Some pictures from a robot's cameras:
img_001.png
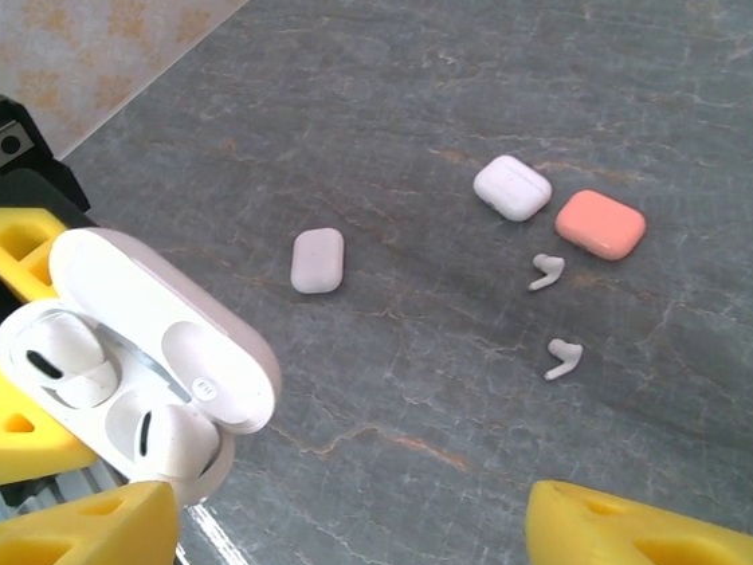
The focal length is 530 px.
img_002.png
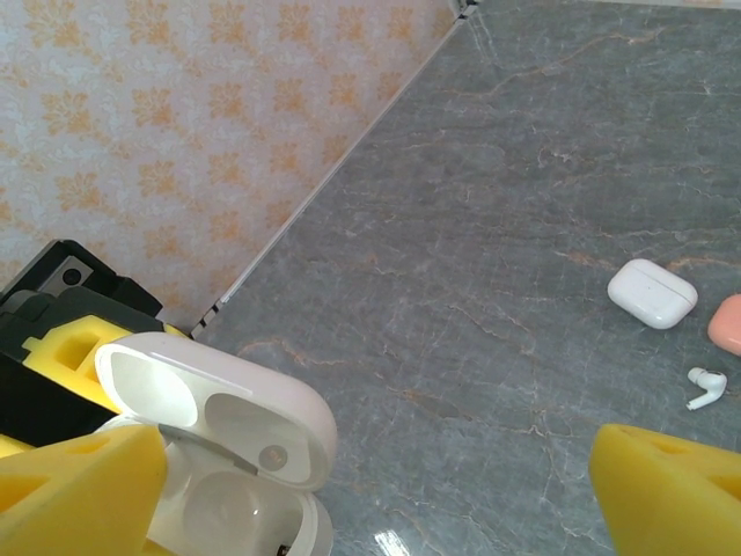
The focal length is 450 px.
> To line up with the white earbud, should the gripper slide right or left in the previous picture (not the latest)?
Right.
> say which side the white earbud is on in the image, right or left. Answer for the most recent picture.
Right.
